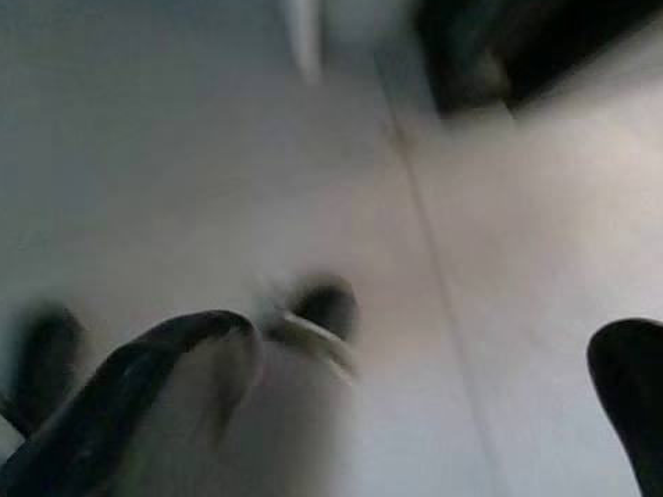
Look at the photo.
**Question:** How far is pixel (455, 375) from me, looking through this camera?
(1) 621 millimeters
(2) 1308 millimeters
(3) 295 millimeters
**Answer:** 1

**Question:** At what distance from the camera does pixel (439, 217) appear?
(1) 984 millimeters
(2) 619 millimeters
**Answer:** 2

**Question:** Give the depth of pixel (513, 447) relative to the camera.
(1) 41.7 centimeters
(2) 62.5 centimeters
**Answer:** 2

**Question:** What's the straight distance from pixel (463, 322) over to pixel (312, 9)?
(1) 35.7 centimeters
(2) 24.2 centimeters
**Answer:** 1

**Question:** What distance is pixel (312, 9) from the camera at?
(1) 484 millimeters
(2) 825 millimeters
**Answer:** 1

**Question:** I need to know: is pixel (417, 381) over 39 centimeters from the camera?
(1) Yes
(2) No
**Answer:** 1

